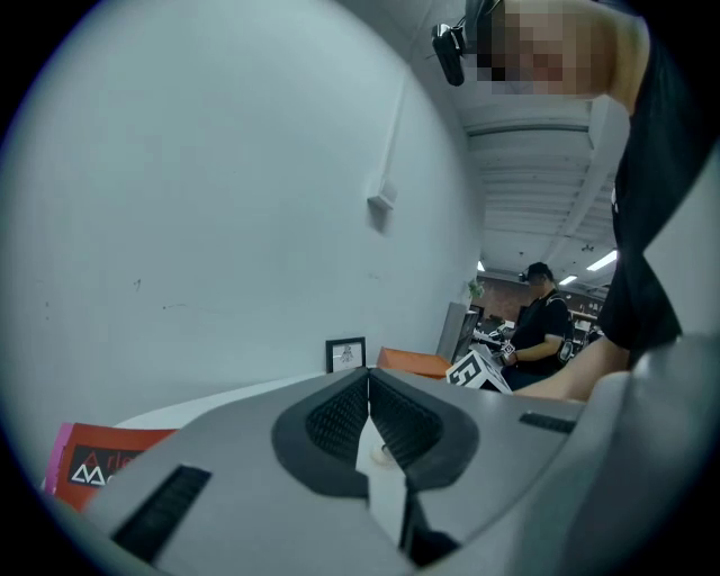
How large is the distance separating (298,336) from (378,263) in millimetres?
343

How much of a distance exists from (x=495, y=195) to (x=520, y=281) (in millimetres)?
4304

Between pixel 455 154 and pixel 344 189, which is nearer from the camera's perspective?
pixel 344 189

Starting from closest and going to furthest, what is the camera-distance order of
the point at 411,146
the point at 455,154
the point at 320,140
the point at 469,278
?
the point at 320,140 < the point at 411,146 < the point at 455,154 < the point at 469,278

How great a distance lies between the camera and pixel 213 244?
251 millimetres

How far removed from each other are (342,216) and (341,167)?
136 mm

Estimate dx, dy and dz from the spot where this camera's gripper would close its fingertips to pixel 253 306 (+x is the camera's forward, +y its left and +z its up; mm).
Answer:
(216, 238, 11)

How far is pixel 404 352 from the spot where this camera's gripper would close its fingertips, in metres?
0.551

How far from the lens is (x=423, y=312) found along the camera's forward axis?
0.910 metres

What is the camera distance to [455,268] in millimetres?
1183

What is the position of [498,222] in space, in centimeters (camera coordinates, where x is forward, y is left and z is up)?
(241.7, -242.2, 114.6)

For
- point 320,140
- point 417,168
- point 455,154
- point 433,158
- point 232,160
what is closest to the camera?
point 232,160

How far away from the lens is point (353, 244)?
1.585ft

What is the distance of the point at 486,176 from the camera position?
5.188 feet

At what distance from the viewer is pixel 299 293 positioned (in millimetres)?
397

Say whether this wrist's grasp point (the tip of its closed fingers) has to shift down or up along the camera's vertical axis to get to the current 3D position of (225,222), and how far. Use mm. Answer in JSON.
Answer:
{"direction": "up", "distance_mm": 175}

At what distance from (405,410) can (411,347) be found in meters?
0.905

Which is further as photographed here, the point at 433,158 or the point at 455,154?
the point at 455,154

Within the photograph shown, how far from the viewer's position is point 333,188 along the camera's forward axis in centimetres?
39.9

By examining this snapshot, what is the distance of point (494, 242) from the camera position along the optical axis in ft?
10.565

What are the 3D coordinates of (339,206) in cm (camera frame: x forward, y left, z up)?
(42.2, 6.0, 21.3)

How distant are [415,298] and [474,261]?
52.33 inches

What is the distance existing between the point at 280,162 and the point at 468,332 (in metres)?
1.917

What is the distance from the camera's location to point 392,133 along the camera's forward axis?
1.577ft

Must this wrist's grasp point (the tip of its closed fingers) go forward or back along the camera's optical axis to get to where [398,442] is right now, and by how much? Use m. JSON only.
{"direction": "back", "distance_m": 0.037}

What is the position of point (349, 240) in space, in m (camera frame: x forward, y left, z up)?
(0.469, 0.035, 0.132)

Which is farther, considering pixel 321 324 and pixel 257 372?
pixel 321 324
